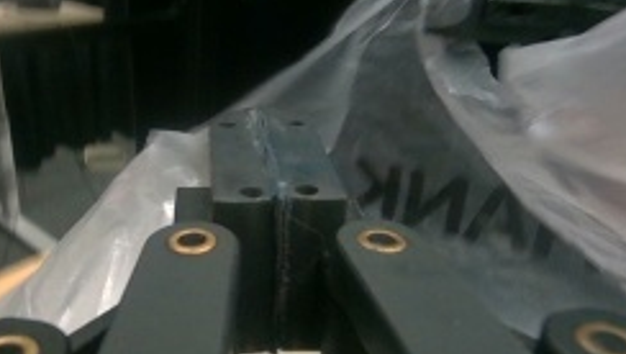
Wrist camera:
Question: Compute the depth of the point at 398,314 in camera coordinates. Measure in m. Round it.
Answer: That's 0.07 metres.

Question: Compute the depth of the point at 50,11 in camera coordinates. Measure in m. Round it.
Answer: That's 1.30 metres.

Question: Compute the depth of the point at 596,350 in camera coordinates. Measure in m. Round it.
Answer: That's 0.07 metres.

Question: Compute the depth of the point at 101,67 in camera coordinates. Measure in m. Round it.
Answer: That's 2.09 metres.

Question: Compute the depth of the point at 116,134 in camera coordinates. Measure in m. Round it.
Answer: That's 2.18 metres.

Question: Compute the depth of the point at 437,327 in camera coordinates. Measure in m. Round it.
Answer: That's 0.07 metres.

